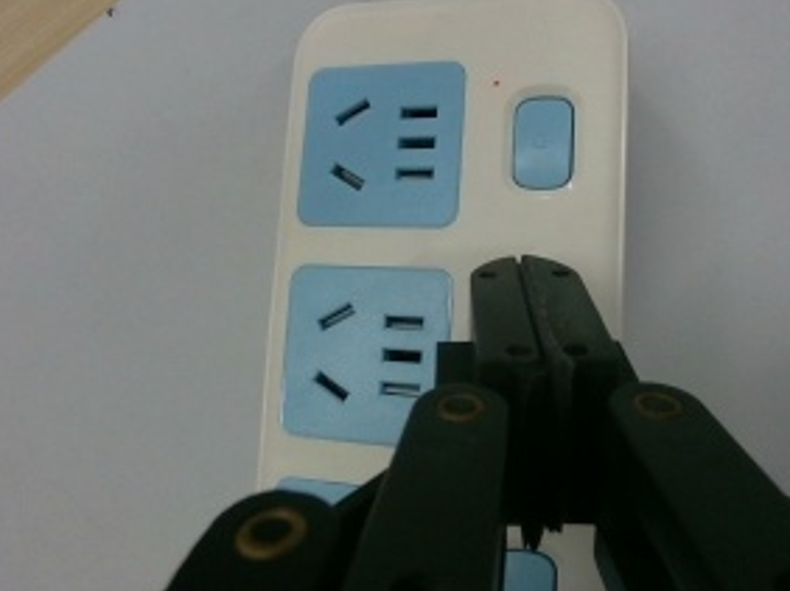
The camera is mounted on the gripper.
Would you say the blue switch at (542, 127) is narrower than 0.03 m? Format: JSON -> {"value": true}
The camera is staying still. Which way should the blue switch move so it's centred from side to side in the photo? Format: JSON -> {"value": "left"}
